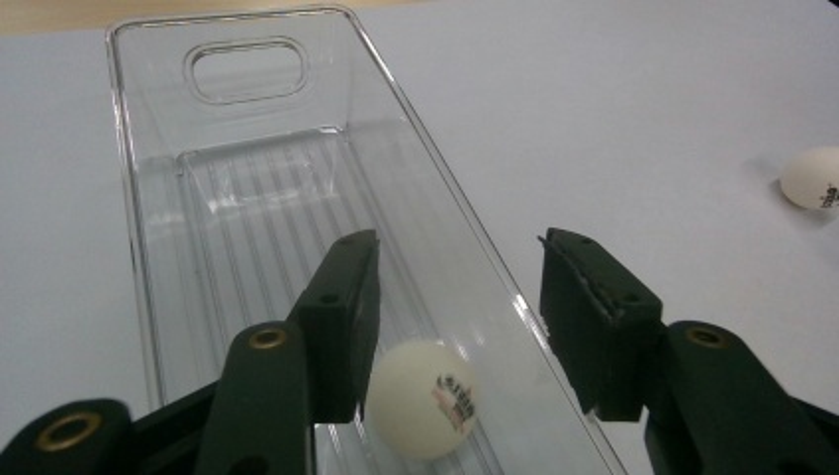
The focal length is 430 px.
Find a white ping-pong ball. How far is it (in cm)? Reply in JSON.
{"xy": [812, 173], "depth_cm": 26.3}
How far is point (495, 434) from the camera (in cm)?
17.8
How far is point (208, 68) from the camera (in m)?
0.22
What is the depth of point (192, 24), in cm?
17.8
